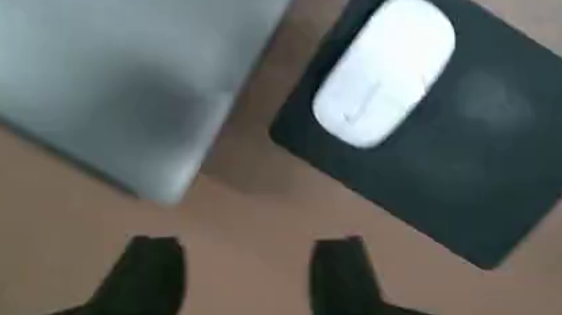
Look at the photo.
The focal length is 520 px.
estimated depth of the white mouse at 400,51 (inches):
13.2
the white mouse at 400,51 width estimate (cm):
5.8
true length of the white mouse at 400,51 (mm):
108
